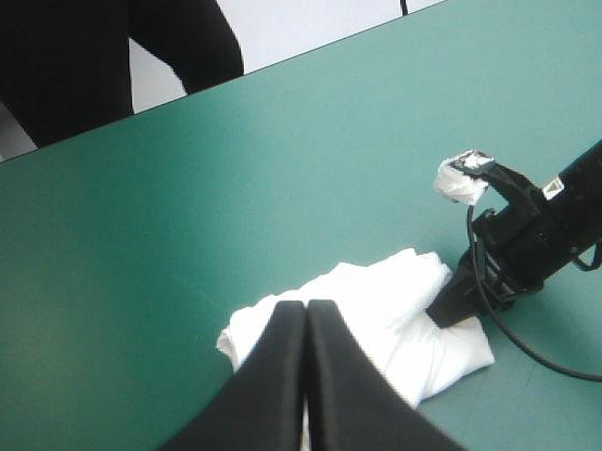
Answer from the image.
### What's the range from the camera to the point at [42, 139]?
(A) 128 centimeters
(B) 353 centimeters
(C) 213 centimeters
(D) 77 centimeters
D

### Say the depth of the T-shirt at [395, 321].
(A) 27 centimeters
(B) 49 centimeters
B

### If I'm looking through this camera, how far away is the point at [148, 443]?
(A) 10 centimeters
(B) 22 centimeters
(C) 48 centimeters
C

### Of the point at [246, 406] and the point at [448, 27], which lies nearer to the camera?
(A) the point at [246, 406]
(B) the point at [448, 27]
A

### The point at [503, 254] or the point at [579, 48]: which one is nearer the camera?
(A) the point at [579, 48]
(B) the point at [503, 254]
B

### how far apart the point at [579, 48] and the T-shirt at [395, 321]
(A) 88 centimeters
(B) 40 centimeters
B

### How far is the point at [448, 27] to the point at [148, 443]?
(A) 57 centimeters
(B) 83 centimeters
A

